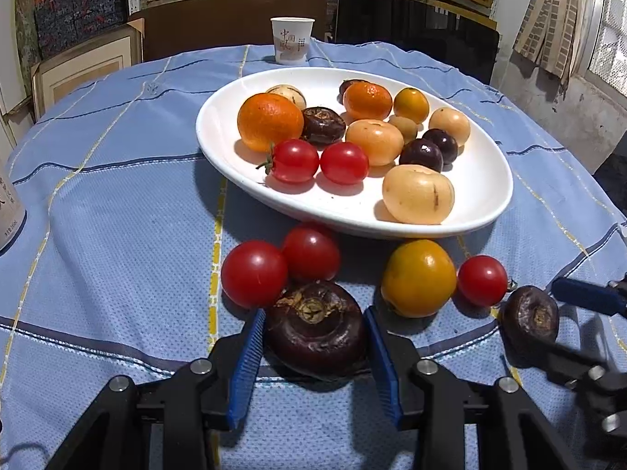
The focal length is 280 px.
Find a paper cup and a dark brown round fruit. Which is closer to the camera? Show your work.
Paper cup: at (293, 32), depth ≈ 35.8 cm
Dark brown round fruit: at (313, 327), depth ≈ 10.6 cm
Compare the depths: 10.6 < 35.8
Answer: dark brown round fruit
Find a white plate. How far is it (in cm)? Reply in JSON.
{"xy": [481, 177], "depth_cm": 20.2}
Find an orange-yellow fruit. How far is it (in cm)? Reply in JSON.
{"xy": [270, 119], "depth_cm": 17.1}
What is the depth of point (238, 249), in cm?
12.4
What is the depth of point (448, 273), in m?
0.119
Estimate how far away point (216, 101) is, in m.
0.201
